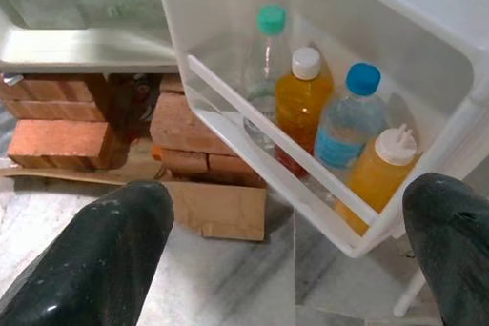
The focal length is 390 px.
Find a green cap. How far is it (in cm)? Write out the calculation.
Location: (272, 14)
Edges: (271, 5), (271, 35)
Size in pixels = 35 - 5 = 30 px
Actual size ~ 3.1 cm
Distance = focal length * actual size / size in pixels = 390 * 3.1 / 30 = 40.3 cm
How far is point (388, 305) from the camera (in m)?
0.75
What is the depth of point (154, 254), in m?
0.09
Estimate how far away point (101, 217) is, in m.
0.07
